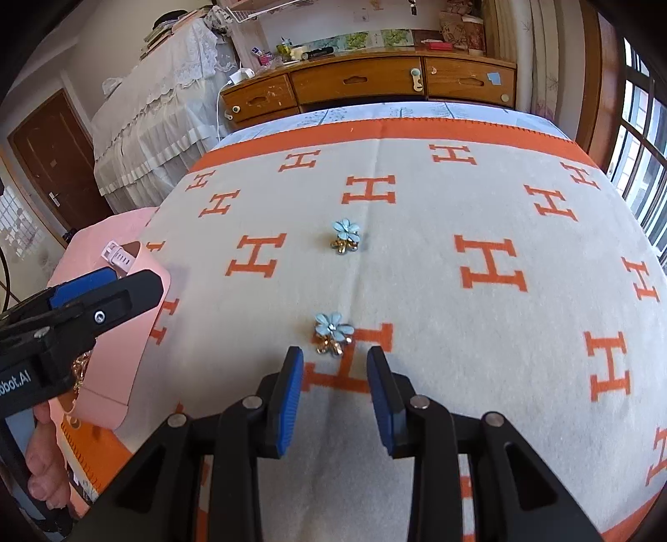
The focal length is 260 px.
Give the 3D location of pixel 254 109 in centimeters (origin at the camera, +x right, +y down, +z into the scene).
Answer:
(-34.3, -76.5, 86.7)

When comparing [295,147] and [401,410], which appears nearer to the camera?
[401,410]

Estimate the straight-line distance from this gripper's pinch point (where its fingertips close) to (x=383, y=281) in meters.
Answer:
0.057

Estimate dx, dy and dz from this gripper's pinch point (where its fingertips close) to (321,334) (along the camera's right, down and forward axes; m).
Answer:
(-0.008, -0.011, 0.009)

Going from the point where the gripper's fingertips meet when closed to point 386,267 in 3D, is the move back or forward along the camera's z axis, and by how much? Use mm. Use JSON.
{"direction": "forward", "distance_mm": 33}

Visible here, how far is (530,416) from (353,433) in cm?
9.4

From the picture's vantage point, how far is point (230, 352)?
153mm

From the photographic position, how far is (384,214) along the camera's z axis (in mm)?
190

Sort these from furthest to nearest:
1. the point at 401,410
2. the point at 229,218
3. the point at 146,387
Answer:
the point at 229,218
the point at 146,387
the point at 401,410

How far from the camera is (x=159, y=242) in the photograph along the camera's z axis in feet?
0.856

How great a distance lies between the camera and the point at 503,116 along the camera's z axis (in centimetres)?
27.7

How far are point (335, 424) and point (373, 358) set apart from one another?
41mm

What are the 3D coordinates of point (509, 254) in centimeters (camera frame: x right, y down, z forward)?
(12.0, -2.2, 14.5)

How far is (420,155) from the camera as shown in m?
0.232

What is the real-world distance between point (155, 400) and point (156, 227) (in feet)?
0.831

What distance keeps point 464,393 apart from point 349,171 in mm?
219

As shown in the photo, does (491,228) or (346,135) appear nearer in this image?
(491,228)

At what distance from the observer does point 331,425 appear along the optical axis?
11.5 cm

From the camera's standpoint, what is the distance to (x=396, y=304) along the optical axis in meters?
0.146

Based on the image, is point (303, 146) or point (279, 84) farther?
point (279, 84)

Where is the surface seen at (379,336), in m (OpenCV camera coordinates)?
(0.025, 0.027, 0.137)

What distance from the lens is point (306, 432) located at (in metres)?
0.115

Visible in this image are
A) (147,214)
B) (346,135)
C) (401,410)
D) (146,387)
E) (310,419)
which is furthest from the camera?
(147,214)

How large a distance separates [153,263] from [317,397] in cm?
18.6

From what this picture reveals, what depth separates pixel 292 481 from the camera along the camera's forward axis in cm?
10.1

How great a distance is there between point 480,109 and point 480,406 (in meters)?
0.445

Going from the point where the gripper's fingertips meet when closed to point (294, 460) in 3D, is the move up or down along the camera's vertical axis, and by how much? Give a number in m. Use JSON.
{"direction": "down", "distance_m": 0.052}
